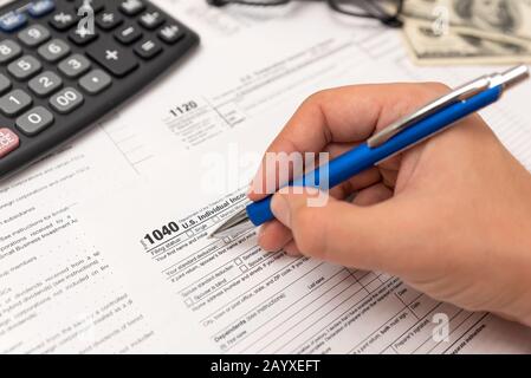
Depth order question: does the pen barrel at <380, 151> come after the calculator button at <114, 58> going away from the camera? Yes or no? -> no
Camera distance of the pen clip at <429, 110>? -> ~30.9 cm
Tell me how far into the scene the blue pen at <390, 141> sits, measured from the camera. -> ~31.1 cm
If I'm looking through this camera, how far away is pixel <234, 299>? -> ~32.3 cm
What's the distance from my viewpoint to pixel <40, 108>? -> ~36.2 cm
